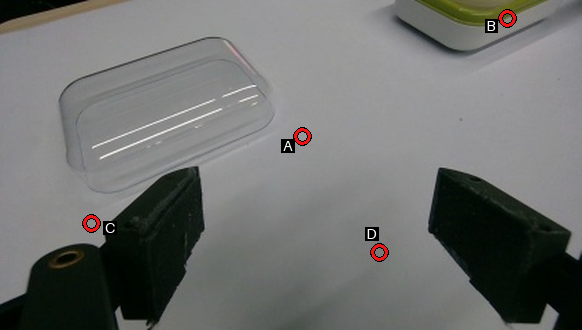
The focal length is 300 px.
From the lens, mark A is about 8 inches away.
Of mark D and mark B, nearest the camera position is mark D.
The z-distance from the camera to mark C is 7 inches.
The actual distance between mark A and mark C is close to 5 inches.
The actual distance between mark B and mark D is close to 9 inches.
